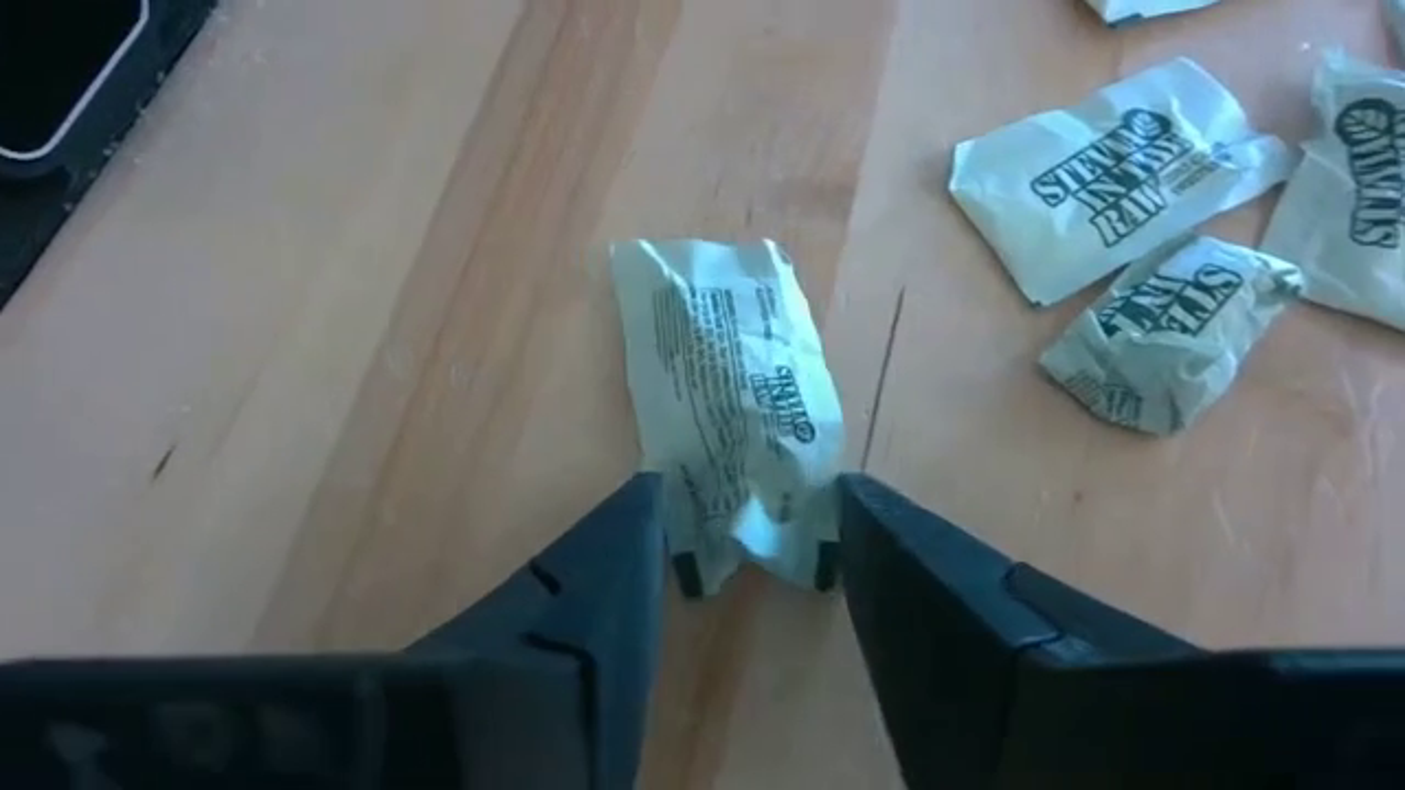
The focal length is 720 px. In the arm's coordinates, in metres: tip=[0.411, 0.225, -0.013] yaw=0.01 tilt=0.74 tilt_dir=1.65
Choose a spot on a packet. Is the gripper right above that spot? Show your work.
Packet: at (756, 523)
Where the gripper would land: (766, 512)
Error right in the image: about -0.002 m
Error up in the image: about -0.003 m
Image right, in the arm's axes = (cos(yaw), sin(yaw)) = (cos(0.01), sin(0.01)) = (1.000, 0.010)
Image up, in the arm's axes = (-sin(yaw), cos(yaw)) = (-0.010, 1.000)
Move = error right * image right + error up * image up = -0.002 * (1.000, 0.010) + (-0.003) * (-0.010, 1.000) = (-0.002, -0.003) m
Target = tip + move = (0.411, 0.225) + (-0.002, -0.003) = (0.409, 0.222) m
Distance to move = sqrt((-0.002)^2 + (-0.003)^2) = 0.004 m
Lined up (within 0.02 m)? 0.004 < 0.02, so yes
